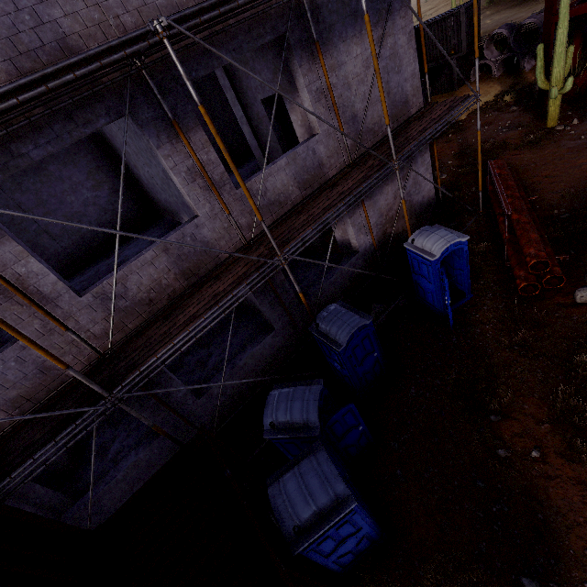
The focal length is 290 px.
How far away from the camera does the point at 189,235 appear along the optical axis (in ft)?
21.8

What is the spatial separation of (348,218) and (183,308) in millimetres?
5872

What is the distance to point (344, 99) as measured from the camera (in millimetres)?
8016

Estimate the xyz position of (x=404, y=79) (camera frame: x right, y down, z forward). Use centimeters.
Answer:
(345, -664, 909)

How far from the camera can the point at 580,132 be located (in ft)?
41.9

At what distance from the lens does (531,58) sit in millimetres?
19734

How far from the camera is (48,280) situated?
5406mm

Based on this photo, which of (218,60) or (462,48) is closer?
(218,60)

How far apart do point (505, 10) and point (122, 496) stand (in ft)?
287

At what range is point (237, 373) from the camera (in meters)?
8.61

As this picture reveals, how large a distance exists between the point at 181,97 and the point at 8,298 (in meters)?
4.88

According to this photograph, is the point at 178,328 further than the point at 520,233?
No

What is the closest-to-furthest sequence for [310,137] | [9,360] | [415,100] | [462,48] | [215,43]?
1. [9,360]
2. [215,43]
3. [310,137]
4. [415,100]
5. [462,48]

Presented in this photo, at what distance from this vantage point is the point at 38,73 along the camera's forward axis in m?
3.41

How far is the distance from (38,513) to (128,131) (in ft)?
31.4

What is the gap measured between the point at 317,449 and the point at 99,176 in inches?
508

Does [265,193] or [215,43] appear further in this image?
[265,193]

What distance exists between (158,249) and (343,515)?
19.7 ft

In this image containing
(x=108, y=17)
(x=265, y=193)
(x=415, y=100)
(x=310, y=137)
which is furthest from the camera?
(x=415, y=100)

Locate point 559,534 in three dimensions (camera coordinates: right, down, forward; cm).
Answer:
(434, 393, 480)

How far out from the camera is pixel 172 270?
6.67 meters

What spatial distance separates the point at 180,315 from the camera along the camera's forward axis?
6.07 m

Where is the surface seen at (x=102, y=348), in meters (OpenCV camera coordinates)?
(-4.10, 1.19, 6.29)
